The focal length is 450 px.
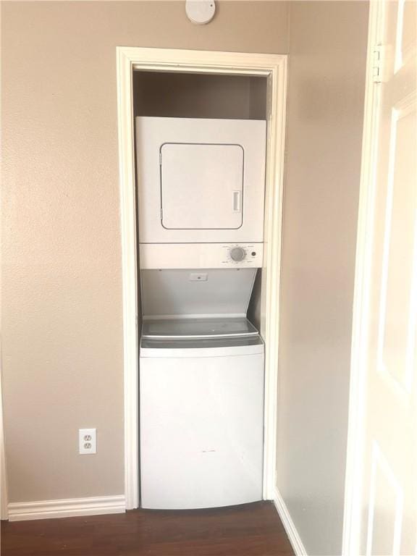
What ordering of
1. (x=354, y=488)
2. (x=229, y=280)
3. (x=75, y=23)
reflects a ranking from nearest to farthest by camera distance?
(x=354, y=488) → (x=75, y=23) → (x=229, y=280)

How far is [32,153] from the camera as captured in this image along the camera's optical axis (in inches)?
76.0

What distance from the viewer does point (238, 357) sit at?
2.14 m

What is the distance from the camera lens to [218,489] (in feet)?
7.19

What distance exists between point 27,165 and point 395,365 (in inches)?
64.4

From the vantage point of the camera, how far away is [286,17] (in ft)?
6.46

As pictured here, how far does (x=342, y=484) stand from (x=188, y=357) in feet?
2.87

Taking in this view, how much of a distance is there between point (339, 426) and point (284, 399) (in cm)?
62

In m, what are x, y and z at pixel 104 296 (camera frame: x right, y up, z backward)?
(-0.47, -0.08, -2.06)

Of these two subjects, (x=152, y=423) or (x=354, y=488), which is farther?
(x=152, y=423)

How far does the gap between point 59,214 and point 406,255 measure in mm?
1460

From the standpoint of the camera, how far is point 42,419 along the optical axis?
2.11m

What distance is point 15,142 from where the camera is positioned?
6.28ft

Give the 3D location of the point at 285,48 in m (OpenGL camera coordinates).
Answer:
(0.34, 1.01, -1.99)

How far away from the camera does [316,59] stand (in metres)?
1.66

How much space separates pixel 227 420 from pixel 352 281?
43.4 inches

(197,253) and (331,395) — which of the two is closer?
(331,395)

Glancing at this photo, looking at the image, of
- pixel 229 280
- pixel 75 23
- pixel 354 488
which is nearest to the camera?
pixel 354 488

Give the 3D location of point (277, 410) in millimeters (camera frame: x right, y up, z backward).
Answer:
(338, -646, -2209)

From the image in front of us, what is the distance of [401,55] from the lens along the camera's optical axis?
44.4 inches

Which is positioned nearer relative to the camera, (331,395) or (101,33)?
(331,395)

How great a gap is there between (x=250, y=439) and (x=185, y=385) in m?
0.43

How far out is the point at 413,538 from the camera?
3.53ft
